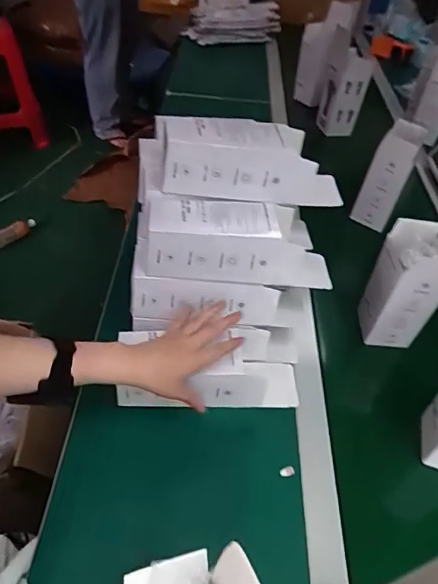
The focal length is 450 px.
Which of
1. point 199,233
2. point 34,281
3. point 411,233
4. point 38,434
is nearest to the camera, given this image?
point 199,233

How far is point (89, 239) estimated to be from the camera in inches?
78.82

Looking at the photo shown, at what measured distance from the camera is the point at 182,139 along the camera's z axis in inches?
20.81

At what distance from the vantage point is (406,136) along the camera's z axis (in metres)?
0.80

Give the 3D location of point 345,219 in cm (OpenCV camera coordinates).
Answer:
(26.8, -15.3, 94.2)

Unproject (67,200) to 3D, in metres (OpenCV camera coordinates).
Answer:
(-0.695, -0.421, 2.048)

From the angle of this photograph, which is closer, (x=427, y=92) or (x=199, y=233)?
(x=199, y=233)

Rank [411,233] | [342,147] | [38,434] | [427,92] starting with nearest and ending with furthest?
[411,233] < [38,434] < [427,92] < [342,147]

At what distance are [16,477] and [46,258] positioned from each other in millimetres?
1280

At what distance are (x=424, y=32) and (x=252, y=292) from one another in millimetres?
1480

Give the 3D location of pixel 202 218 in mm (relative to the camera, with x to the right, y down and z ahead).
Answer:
(-20, -91, 548)

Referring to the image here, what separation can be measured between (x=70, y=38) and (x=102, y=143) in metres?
0.51

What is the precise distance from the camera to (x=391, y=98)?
3.551 ft

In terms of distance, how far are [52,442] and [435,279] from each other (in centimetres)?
73.3

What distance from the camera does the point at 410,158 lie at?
786 millimetres

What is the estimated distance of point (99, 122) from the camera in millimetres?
2397

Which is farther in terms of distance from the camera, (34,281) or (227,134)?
(34,281)

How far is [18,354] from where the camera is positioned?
435 mm

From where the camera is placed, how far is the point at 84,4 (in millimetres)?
1839

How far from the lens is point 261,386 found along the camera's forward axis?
0.58 meters

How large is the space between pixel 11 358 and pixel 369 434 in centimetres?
69.3

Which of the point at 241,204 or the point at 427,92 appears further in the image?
the point at 427,92

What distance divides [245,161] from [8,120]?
191.5 centimetres
